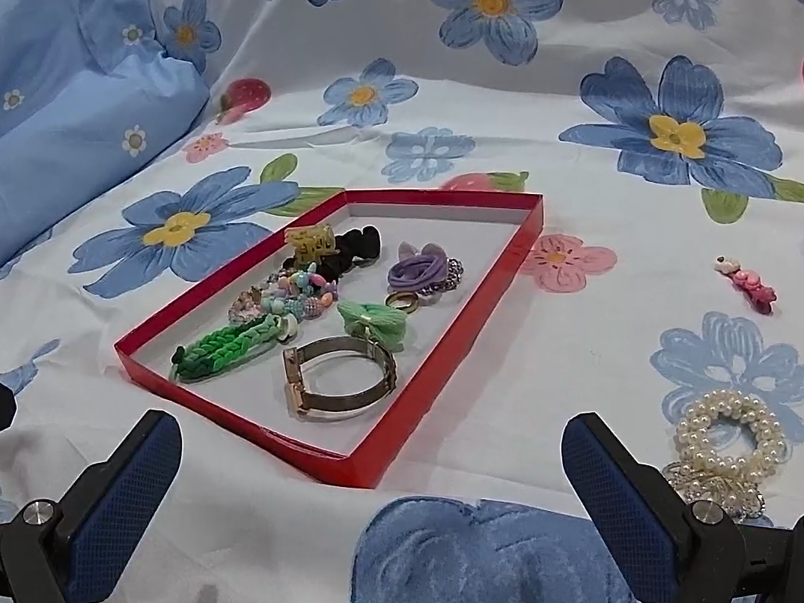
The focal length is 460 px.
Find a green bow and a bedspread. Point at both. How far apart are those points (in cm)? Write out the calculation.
Green bow: pixel (374, 322), depth ≈ 26.8 cm
Bedspread: pixel (509, 127), depth ≈ 52.1 cm
Gap in the image plane ≈ 26.9 cm
Depth gap = 52.1 - 26.8 = 25.3 cm
Straight-line distance = sqrt(gap in the image plane^2 + depth gap^2) = sqrt(26.9^2 + 25.3^2) = 36.9 cm
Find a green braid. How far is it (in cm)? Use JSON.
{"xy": [228, 344], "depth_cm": 28.9}
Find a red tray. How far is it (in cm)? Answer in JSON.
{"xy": [427, 389], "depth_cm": 21.7}
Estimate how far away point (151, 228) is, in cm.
51.9
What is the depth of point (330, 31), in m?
0.625
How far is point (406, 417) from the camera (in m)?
0.204
